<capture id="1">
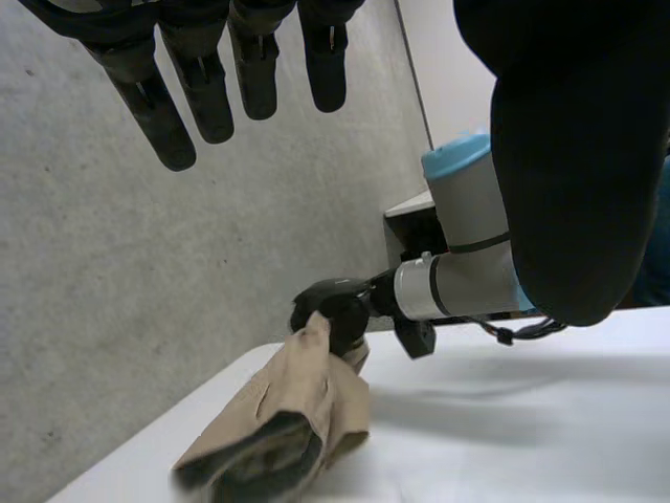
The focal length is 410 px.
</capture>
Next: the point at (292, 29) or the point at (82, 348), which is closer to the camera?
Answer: the point at (82, 348)
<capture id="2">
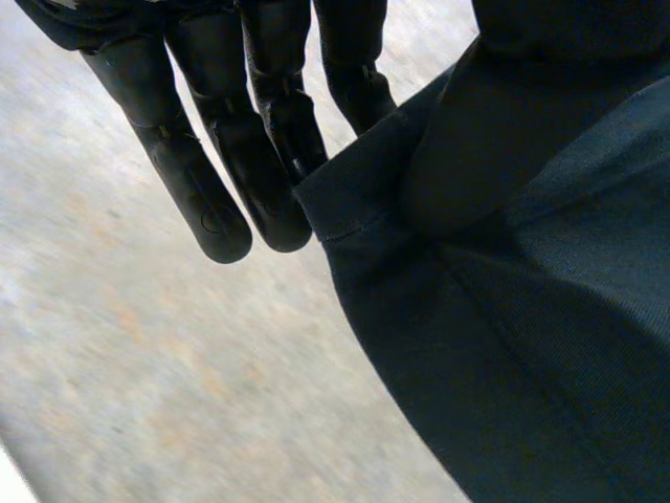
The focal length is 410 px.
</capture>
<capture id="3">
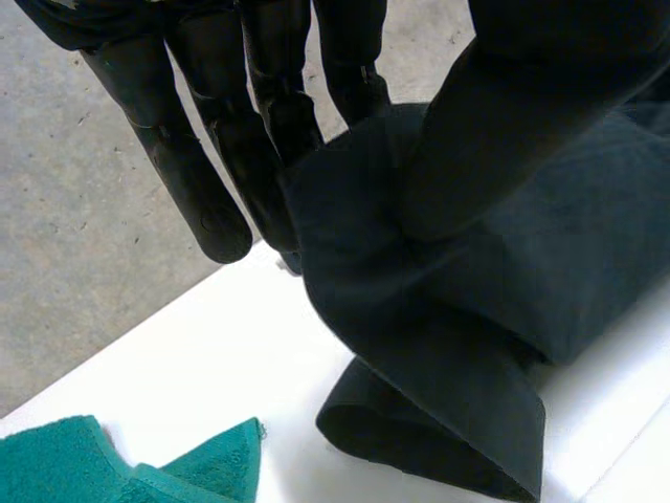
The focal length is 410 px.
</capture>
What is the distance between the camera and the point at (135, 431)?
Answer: about 13.1in
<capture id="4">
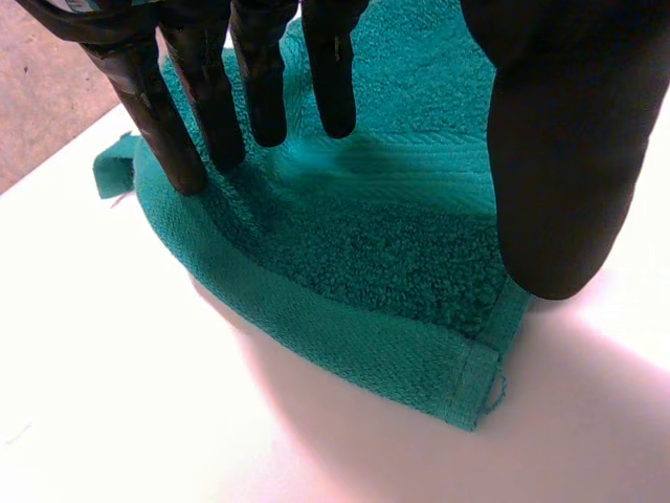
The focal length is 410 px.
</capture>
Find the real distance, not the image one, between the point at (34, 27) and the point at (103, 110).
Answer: about 4.9in
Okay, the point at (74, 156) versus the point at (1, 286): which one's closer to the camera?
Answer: the point at (1, 286)
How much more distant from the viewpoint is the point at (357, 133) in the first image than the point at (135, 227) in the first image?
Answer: about 37.1in
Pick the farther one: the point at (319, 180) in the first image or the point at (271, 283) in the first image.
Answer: the point at (319, 180) in the first image
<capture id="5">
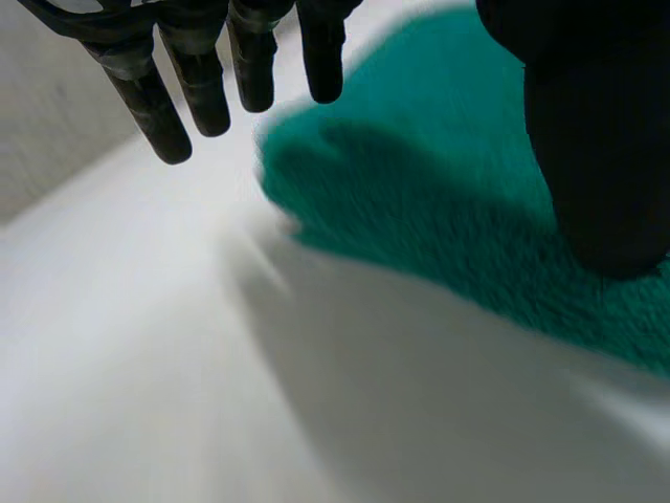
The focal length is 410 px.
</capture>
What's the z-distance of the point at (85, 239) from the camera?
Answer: about 15.1in
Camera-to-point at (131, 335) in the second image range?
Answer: about 24.1in
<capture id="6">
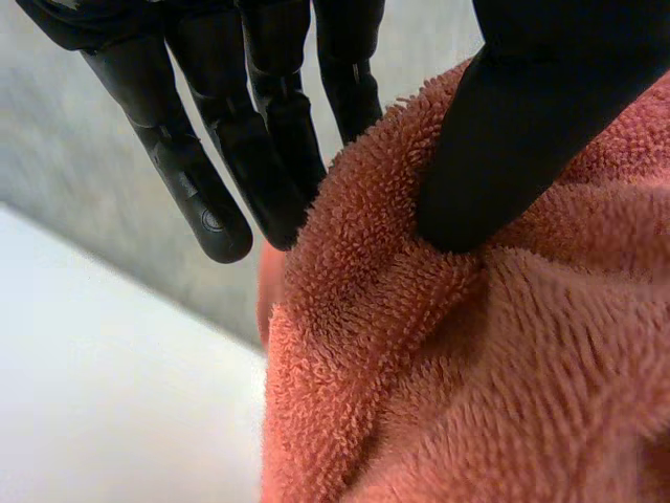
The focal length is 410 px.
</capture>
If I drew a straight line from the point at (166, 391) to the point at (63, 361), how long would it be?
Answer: about 3.3in
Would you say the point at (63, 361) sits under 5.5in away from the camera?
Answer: no
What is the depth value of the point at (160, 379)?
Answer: about 14.3in
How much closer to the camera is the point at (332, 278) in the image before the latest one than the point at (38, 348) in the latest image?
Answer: 5.4in
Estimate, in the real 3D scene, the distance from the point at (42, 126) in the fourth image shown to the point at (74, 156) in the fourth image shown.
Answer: about 5.4in
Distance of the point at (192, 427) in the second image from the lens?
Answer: about 23.4in
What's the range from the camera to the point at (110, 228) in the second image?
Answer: about 25.3in
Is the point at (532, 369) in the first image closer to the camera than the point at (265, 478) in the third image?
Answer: no
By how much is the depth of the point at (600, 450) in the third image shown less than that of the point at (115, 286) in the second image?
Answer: 18.5in
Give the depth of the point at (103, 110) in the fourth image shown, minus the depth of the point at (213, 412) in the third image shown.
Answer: 12.8in
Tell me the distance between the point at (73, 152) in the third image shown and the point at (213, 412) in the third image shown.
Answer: about 16.0in
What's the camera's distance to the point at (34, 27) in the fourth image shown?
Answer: about 21.6in
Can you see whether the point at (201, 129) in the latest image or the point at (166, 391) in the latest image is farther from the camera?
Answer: the point at (201, 129) in the latest image
